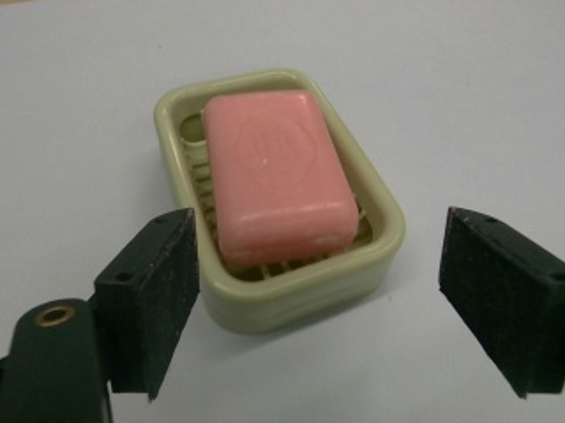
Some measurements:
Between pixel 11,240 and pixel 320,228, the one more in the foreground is pixel 320,228.
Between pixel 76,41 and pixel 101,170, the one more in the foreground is pixel 101,170.
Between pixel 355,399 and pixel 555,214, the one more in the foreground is pixel 355,399.
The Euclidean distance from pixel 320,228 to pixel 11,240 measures 0.144 meters.
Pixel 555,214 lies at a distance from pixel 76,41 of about 0.318 meters.
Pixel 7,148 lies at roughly 0.207 meters from the camera.
